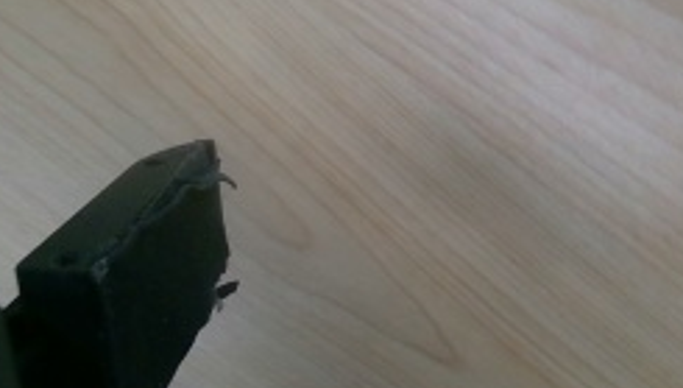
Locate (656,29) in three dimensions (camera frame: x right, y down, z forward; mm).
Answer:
(79, -41, 141)

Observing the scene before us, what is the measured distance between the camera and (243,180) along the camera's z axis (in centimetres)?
15.0

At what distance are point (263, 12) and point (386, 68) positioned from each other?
3.2 cm

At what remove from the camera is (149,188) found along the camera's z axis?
0.082 meters

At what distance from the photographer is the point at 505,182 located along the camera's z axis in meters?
0.148

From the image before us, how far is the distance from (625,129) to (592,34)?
2.6 centimetres

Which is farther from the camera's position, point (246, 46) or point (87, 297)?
point (246, 46)

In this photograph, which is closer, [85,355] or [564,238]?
[85,355]

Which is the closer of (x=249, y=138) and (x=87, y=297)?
(x=87, y=297)

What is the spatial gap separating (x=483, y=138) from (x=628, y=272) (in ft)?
0.170

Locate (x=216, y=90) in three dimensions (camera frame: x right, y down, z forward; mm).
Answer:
(-29, -25, 147)

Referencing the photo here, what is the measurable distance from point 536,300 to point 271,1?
9.9cm

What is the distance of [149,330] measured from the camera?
0.077 metres

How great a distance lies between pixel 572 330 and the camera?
15.3 cm

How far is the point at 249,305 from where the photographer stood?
154 millimetres

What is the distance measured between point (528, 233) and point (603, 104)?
0.038m

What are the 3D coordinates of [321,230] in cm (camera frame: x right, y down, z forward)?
(-0.4, 0.9, 15.1)

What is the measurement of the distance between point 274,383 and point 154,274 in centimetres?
8.8

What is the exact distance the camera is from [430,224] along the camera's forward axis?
0.493ft

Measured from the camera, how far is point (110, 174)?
0.495ft

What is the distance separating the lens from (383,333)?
15.5cm
